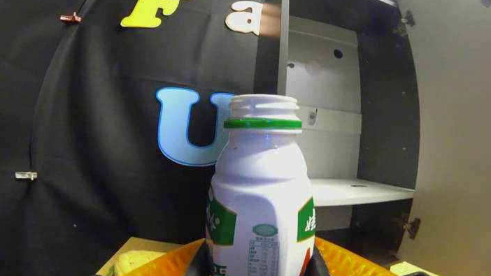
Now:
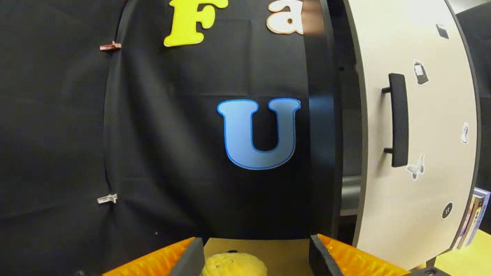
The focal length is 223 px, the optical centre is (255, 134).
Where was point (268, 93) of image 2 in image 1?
[211, 87]
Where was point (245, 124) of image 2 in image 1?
[183, 115]
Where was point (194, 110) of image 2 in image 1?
[132, 93]
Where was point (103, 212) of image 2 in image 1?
[21, 189]
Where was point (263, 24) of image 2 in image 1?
[222, 19]
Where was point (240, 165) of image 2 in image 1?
[172, 159]
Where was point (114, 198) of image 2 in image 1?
[33, 176]
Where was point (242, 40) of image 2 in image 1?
[197, 32]
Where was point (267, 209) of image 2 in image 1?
[194, 211]
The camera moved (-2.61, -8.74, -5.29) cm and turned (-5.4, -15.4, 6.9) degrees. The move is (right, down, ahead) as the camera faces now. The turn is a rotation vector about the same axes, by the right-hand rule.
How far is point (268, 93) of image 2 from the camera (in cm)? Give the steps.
Match in image 1: (211, 87)
Lens distortion: too large to triangulate
Depth by eye ~ 83.1 cm
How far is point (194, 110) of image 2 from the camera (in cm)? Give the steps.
Match in image 1: (132, 93)
Lens distortion: too large to triangulate
Depth by eye ~ 81.8 cm
